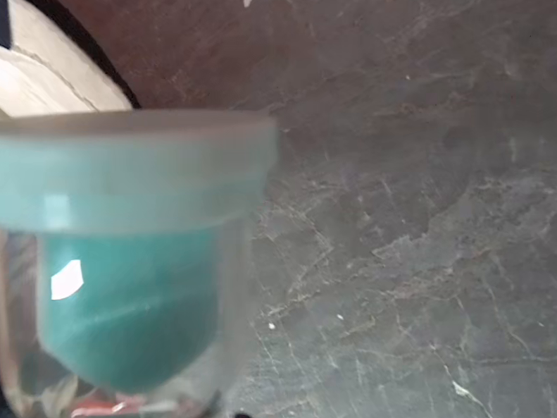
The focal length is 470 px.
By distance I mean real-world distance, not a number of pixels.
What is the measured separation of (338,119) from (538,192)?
10.3cm

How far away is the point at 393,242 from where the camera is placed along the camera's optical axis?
0.992ft

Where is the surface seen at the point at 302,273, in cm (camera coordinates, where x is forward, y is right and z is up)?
(30.5, 1.0, -3.5)

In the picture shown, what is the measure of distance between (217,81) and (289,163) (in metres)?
0.073

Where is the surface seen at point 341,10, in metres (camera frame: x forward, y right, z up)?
(0.324, 0.036, 0.118)

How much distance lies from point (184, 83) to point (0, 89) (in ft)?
0.538

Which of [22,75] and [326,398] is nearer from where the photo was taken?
[22,75]

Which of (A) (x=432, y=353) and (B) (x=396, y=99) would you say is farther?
(B) (x=396, y=99)

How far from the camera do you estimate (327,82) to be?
31.9 centimetres

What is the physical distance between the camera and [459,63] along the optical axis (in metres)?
0.312

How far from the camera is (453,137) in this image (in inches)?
12.07

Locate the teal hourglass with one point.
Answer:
(115, 294)

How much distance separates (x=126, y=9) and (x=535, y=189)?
278mm

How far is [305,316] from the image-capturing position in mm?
301

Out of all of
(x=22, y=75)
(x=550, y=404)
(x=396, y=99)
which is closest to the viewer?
(x=22, y=75)

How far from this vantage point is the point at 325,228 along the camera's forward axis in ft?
1.007

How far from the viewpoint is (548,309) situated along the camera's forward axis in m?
0.291

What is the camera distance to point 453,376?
11.45 inches
